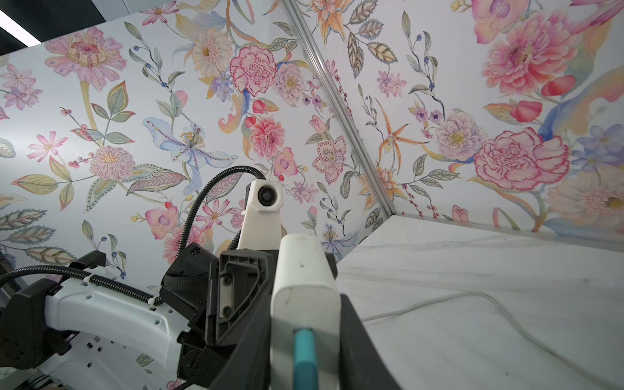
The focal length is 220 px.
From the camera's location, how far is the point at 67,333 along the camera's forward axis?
0.257 meters

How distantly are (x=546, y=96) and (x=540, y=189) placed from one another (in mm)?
175

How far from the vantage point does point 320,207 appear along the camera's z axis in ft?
2.619

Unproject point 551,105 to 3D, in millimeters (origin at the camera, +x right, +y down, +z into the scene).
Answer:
(418, -128, 369)

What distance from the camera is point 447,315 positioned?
1.368 ft

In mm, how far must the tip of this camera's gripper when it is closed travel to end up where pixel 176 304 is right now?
195

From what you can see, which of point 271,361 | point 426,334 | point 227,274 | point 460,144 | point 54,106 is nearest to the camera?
point 271,361

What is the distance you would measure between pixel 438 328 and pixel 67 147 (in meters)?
0.971

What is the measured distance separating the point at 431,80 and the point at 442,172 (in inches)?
9.24

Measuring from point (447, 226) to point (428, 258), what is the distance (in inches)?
5.08

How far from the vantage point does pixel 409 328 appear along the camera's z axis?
43.6cm

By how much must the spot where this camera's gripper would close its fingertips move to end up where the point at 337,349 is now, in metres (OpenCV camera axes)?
(0.010, 0.000, -0.023)

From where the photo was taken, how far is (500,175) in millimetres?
488

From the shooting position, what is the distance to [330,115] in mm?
818

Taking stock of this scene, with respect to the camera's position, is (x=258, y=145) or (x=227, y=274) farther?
(x=258, y=145)

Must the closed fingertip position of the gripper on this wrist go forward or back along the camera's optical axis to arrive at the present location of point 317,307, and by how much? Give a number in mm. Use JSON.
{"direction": "back", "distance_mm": 22}

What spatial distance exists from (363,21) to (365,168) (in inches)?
17.41

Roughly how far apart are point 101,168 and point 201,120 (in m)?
0.294

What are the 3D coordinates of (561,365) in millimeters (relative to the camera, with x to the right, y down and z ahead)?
(337, 218, 286)

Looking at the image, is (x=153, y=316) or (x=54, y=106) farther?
(x=54, y=106)

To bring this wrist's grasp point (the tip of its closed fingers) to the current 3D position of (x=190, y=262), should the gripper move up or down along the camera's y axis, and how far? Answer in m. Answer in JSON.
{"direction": "down", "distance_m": 0.028}

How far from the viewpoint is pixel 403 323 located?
45.1cm

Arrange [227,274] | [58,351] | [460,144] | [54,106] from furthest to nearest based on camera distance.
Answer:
1. [54,106]
2. [460,144]
3. [58,351]
4. [227,274]

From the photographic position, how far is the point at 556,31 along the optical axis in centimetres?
32.6

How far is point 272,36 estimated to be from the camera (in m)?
0.759

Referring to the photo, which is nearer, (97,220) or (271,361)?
(271,361)

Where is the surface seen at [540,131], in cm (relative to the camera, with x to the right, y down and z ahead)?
(42.9, -9.3, 39.5)
